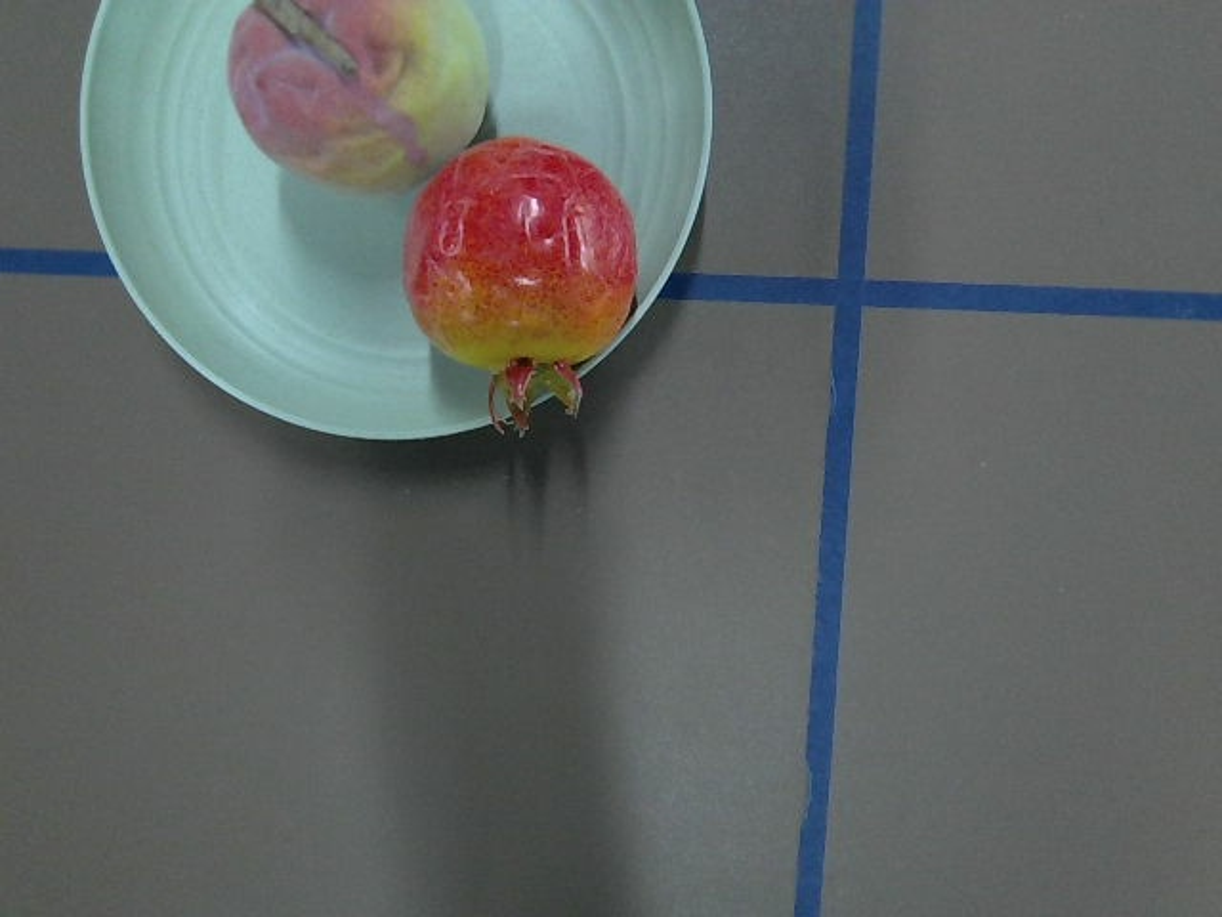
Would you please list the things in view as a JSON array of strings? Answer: ["pomegranate", "pink and yellow peach-like fruit with a stem", "pale green bowl or plate", "blue tape lines", "grey surface"]
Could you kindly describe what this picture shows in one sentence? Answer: A pale green round dish holding a pomegranate and a pink and yellow peach-like fruit sits on a grey surface marked with crossing lines of blue tape.
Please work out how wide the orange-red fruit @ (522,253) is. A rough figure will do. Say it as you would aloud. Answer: Eight centimetres
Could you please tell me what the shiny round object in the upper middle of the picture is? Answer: It is a red and yellow pomegranate.
